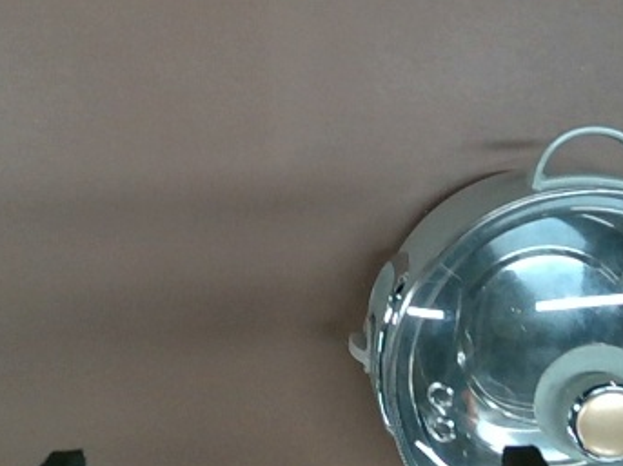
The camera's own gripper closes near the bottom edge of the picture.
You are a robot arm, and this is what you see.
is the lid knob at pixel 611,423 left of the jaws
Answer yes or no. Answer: no
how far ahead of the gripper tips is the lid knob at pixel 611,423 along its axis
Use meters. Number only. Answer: 0.195
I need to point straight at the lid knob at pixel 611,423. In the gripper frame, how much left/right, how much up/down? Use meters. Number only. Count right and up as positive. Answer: 0.154, -0.079
